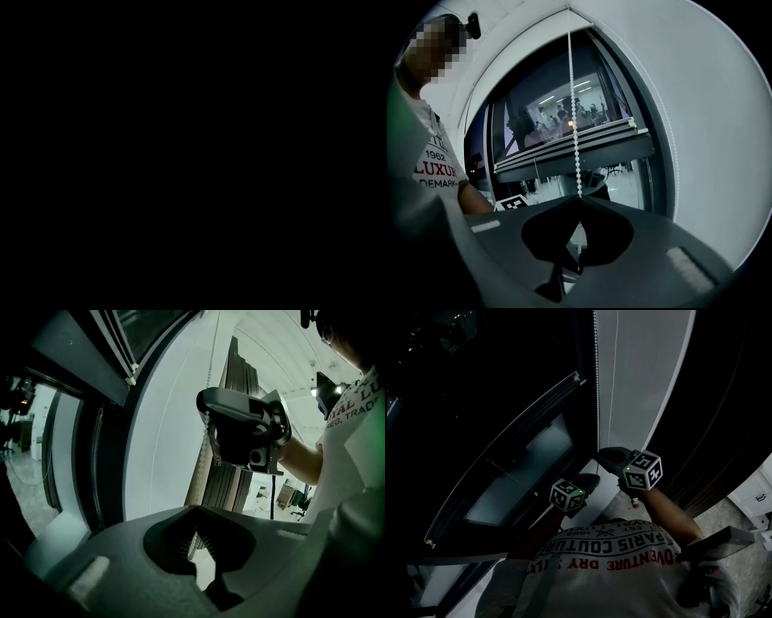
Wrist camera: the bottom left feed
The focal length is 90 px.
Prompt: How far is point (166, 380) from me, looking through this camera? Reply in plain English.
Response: Roughly 24.0 centimetres from the viewpoint.

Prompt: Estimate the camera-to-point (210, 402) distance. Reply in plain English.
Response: The camera is 8.5 centimetres from point (210, 402).

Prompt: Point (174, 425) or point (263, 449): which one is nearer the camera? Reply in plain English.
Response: Point (263, 449) sits closer.

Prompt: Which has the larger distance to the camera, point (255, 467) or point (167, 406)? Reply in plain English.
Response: I think point (167, 406).

